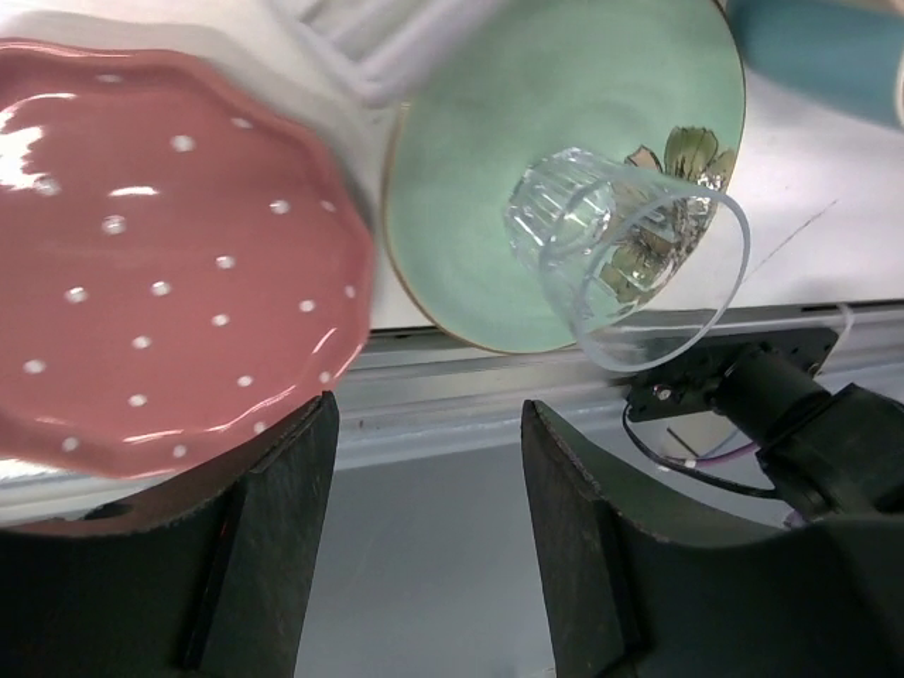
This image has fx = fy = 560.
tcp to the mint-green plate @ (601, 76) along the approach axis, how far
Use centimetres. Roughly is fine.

~18 cm

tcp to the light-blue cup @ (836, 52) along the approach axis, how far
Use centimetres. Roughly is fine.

~15 cm

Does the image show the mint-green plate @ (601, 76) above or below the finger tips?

above

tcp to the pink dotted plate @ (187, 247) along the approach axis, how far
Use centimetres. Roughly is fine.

~10 cm

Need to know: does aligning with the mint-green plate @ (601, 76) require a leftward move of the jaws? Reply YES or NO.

NO

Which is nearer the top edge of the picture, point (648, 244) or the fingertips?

point (648, 244)

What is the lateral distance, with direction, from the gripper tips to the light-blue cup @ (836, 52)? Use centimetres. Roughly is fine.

16 cm right

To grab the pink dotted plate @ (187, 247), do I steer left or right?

left

